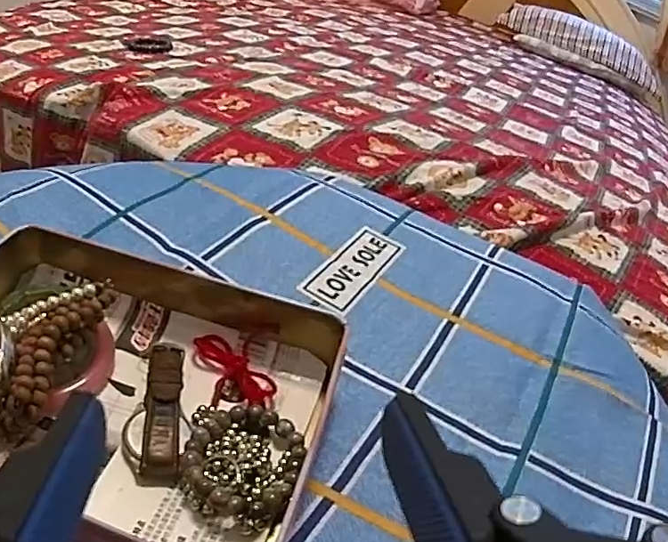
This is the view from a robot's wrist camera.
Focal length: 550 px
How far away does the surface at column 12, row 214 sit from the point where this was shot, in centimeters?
I'd estimate 34.6 cm.
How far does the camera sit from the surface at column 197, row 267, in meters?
Its depth is about 0.350 m.
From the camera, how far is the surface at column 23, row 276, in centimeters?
Estimated at 30.0 cm.
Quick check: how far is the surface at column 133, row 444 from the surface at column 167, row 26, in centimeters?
roughly 100.9 cm
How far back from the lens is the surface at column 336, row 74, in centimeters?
It's about 86.4 cm away.
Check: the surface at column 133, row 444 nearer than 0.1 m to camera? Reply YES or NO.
NO
